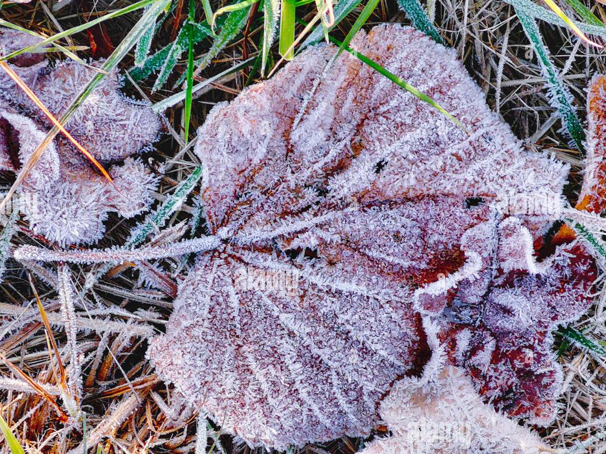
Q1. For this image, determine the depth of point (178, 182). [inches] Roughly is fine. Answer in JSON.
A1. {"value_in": 7}

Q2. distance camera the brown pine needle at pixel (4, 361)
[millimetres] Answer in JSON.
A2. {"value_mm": 166}

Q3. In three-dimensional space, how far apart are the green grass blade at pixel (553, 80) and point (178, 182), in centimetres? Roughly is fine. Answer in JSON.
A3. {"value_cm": 8}

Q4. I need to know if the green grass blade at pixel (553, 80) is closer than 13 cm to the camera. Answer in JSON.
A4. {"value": false}

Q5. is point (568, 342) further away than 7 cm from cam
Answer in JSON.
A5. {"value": true}

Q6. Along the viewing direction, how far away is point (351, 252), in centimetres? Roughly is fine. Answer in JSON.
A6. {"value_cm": 15}

